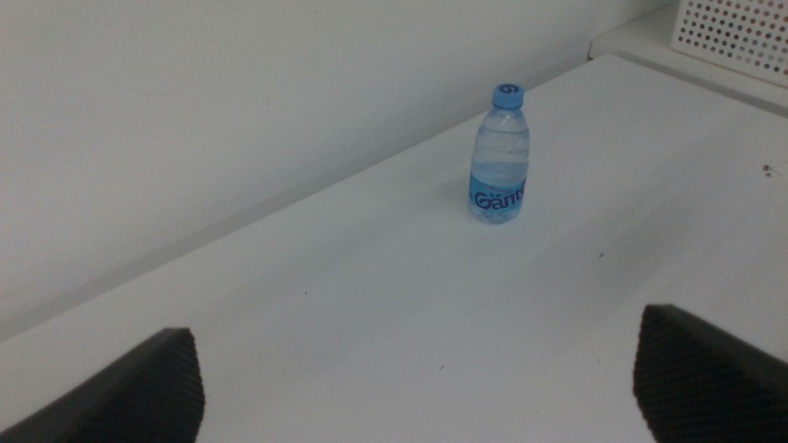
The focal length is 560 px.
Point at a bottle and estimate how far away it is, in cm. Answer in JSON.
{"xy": [500, 160], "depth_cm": 59.5}
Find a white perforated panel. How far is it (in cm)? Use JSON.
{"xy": [733, 30], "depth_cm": 88.3}
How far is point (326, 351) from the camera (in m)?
0.526
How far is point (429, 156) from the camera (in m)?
0.739
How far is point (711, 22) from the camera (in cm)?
89.9
